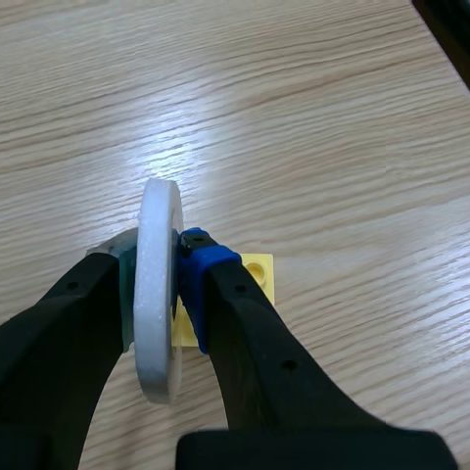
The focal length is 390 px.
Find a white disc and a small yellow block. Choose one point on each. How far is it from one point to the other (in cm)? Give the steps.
White disc: at (157, 359), depth: about 8.5 cm
Small yellow block: at (259, 263), depth: about 13.9 cm
Gap across the image: about 3.5 cm
Depth gap = 13.9 - 8.5 = 5.4 cm
Straight-line distance = sqrt(gap across the image^2 + depth gap^2) = sqrt(3.5^2 + 5.4^2) = 6.4 cm
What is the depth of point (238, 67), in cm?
20.0
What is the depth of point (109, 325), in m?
0.097
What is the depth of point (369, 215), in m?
0.178
